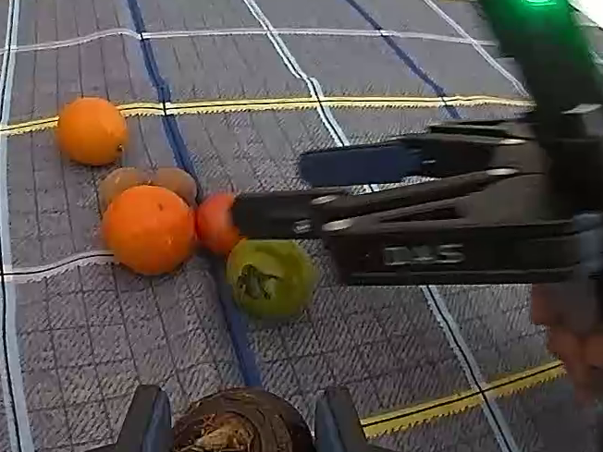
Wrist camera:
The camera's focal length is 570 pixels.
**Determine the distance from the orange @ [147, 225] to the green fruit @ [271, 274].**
About 5.7 cm

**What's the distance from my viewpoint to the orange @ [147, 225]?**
About 24.0 cm

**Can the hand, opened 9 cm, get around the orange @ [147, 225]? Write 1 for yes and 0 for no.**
1

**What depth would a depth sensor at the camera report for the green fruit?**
About 23.3 cm

